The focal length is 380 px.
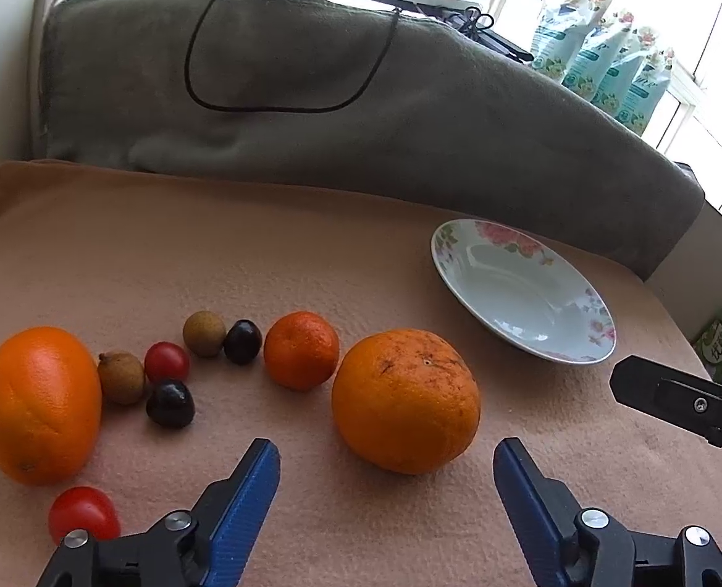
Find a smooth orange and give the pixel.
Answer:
(39, 404)

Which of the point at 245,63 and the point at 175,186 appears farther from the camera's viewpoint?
the point at 175,186

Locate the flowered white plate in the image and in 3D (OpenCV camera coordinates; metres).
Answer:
(523,291), at (0.148, -0.005, 0.326)

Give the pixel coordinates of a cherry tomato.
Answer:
(83, 513)

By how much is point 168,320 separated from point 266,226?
12.3 centimetres

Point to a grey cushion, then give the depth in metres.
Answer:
[335, 95], 0.292 metres

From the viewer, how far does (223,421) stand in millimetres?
170

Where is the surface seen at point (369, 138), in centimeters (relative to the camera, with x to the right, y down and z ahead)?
(0.5, -13.4, 30.6)

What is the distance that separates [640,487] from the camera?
0.599ft

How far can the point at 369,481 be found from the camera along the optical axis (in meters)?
0.161

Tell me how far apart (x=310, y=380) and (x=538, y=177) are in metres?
0.321

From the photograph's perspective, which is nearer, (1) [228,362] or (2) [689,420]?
(2) [689,420]

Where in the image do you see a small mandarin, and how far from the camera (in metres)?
[301,350], 0.181 metres

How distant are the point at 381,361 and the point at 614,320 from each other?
323 millimetres

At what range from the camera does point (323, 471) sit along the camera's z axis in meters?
0.161

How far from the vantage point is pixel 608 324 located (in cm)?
28.1

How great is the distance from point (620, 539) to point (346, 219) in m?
0.317

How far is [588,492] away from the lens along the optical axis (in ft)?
0.571

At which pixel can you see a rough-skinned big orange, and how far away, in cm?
(406, 401), 14.4 cm

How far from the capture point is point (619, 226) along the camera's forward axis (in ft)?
1.345

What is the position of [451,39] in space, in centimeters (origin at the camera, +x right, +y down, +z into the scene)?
(7.3, -22.8, 27.4)

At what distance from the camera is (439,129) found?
0.309 metres

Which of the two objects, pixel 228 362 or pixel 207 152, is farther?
pixel 207 152
